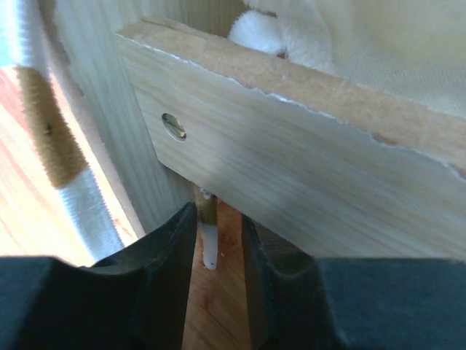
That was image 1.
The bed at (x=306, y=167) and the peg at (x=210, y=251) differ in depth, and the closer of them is the bed.
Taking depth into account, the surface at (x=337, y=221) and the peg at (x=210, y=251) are 9.7 cm apart.
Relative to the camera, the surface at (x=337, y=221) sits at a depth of 6.6 cm.
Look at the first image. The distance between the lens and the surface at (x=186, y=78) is 6.8 cm.
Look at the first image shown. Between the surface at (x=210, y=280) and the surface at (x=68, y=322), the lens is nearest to the surface at (x=68, y=322).
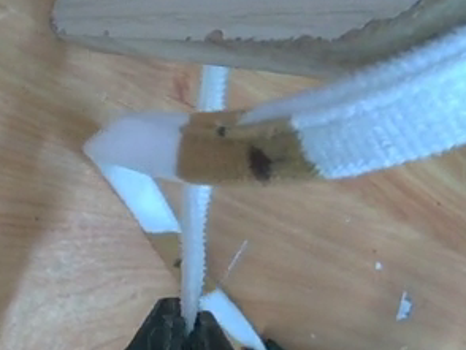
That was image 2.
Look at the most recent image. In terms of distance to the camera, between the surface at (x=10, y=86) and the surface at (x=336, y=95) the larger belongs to the surface at (x=10, y=86).
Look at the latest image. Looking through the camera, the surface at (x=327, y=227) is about 24.0 cm away.
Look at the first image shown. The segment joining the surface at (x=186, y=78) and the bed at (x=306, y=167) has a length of 3.5 cm.
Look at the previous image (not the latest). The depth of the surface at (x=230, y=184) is 8.6 cm.
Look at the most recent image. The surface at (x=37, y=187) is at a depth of 18.1 cm.
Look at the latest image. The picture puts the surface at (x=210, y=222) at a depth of 21.4 cm.
